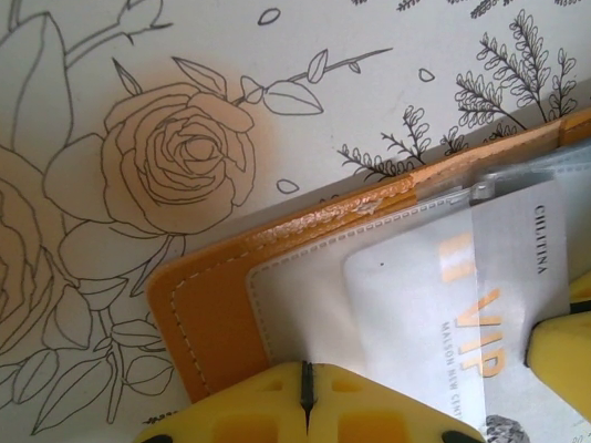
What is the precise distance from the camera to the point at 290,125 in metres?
0.080

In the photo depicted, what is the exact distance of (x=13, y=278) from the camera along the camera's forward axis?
6.8 cm

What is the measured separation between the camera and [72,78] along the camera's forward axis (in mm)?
64

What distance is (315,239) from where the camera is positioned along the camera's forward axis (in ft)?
0.280

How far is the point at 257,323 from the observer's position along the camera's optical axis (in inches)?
3.37

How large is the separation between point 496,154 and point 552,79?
2.7 centimetres

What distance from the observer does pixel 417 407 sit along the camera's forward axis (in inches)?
2.71

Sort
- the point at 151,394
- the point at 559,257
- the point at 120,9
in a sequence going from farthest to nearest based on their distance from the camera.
the point at 559,257 > the point at 151,394 > the point at 120,9

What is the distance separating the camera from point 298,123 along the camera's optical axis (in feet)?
0.266

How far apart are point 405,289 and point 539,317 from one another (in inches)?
1.71

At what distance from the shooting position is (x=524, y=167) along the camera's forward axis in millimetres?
99

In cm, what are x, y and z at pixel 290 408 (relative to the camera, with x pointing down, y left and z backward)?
(3.0, 0.1, -7.0)

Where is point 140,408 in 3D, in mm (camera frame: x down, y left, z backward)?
(37, 31, -84)

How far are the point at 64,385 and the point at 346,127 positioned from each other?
0.233 ft

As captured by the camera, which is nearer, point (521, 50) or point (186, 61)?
point (186, 61)

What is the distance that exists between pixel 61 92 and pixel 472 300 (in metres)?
0.094

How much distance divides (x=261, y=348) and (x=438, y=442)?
0.130ft

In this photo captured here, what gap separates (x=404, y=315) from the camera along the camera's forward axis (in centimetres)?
9.7

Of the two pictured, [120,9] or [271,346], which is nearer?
[120,9]

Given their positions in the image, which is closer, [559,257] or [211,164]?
[211,164]

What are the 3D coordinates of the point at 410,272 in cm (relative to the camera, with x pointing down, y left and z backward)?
(1.1, -2.5, -9.4)

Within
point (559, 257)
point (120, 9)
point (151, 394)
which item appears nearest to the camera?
point (120, 9)

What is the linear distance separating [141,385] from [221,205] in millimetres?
39
